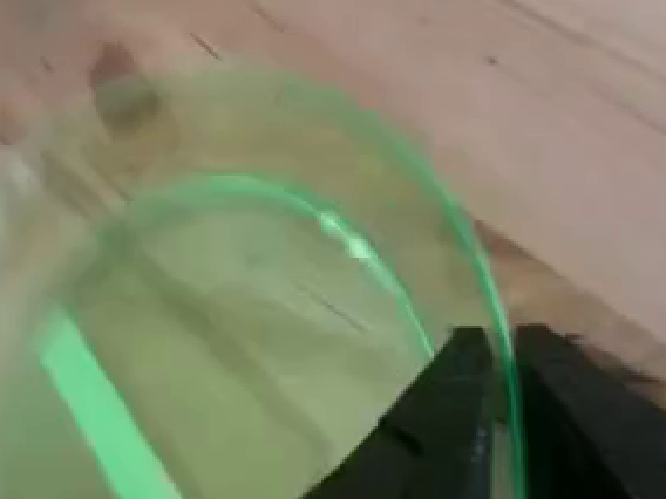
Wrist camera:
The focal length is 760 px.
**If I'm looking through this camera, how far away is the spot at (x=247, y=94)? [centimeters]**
13.3

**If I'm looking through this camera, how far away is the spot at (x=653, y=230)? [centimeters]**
8.6

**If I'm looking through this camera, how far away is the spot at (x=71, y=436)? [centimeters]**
14.6

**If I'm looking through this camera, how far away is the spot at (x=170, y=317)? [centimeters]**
13.6

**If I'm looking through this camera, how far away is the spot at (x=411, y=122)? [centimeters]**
11.1

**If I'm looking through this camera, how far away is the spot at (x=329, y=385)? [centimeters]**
11.3

